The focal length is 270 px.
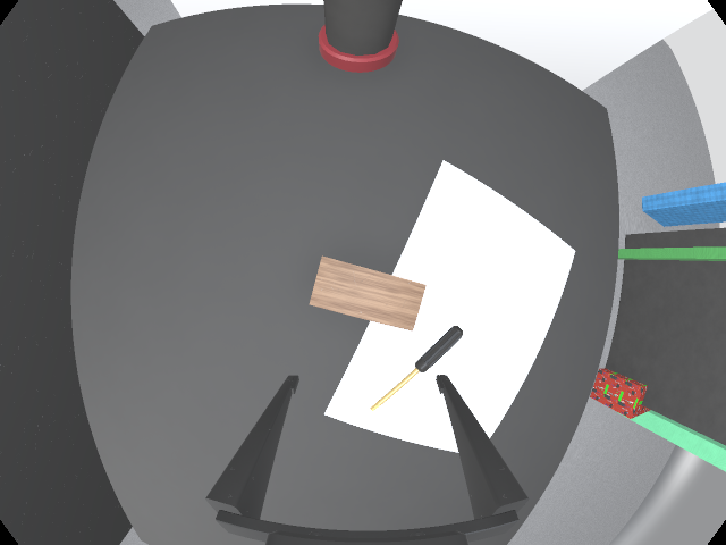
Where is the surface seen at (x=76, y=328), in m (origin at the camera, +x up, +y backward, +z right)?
(-0.079, -0.224, -0.400)

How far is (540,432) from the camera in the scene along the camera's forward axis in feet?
0.915

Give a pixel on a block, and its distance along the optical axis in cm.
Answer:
(366, 294), 19.7 cm

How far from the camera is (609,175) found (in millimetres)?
274

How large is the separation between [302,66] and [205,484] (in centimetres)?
53.3

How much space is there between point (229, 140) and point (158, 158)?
0.310 ft

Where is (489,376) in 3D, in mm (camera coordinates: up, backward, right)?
(-115, -265, 140)

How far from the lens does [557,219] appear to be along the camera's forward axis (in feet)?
0.875

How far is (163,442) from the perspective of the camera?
0.788 feet

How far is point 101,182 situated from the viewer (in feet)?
0.727

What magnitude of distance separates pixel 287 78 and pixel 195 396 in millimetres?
364

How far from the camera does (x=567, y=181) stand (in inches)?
10.50

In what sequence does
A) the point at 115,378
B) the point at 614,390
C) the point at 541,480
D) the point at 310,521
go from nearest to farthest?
the point at 115,378, the point at 310,521, the point at 541,480, the point at 614,390

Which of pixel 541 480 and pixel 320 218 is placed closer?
pixel 320 218

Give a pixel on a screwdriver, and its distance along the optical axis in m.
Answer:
(427,360), 0.244 m

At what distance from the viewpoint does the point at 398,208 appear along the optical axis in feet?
0.826

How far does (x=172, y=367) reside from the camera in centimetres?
24.0

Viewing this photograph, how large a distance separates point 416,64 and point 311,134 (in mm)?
154

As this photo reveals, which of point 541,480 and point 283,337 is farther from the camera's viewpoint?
point 541,480
